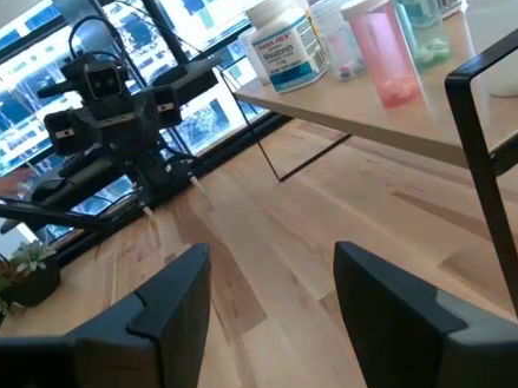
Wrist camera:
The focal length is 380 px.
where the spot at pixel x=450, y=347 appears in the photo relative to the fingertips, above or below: Below
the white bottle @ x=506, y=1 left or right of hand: Right
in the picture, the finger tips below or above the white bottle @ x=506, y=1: Below
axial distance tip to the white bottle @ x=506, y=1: 7.6 centimeters
